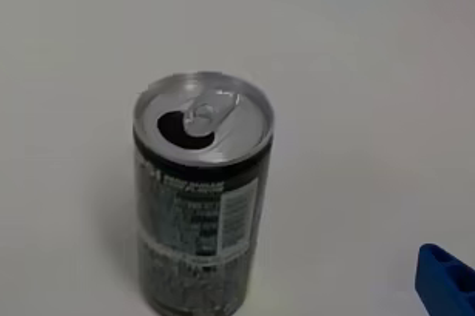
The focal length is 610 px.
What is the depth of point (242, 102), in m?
0.23
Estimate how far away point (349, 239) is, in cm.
31.1
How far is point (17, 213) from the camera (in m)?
0.32
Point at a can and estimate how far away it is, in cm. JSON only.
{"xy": [204, 202], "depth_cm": 21.8}
